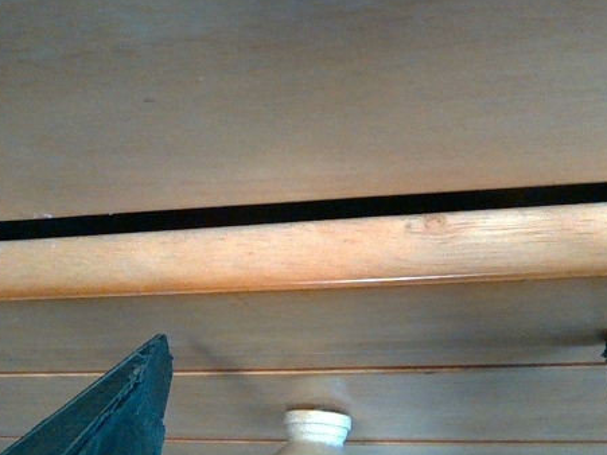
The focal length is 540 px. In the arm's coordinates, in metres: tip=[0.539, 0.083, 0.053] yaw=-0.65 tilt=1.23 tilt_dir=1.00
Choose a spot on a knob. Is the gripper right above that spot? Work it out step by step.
Knob: at (315, 452)
Where the gripper would land: (378, 347)
Gap right in the picture ~ -0.021 m
Gap up in the picture ~ -0.006 m
Picture right, in the arm's axes = (cos(yaw), sin(yaw)) = (cos(-0.65), sin(-0.65)) = (0.796, -0.605)
Picture up, in the arm's axes = (-sin(yaw), cos(yaw)) = (0.605, 0.796)
Move = gap right * picture right + gap up * picture up = -0.021 * (0.796, -0.605) + (-0.006) * (0.605, 0.796) = (-0.020, 0.008) m
Goal = tip + move = (0.539, 0.083) + (-0.020, 0.008) = (0.519, 0.091) m
Distance to move = sqrt((-0.020)**2 + 0.008**2) = 0.022 m
Lined up (within 0.02 m)? 0.022 >= 0.02, so no
